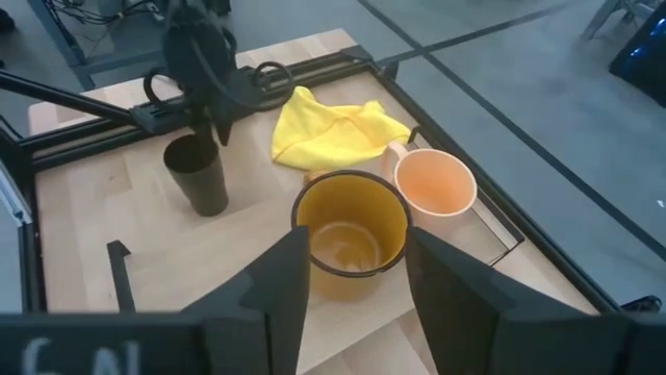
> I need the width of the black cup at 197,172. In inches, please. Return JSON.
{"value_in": 2.9}
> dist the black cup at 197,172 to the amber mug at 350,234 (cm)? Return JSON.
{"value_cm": 23.5}
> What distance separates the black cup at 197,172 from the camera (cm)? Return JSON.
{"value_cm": 47.5}
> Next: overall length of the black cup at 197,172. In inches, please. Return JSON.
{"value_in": 5.5}
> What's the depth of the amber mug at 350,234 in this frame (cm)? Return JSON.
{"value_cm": 40.3}
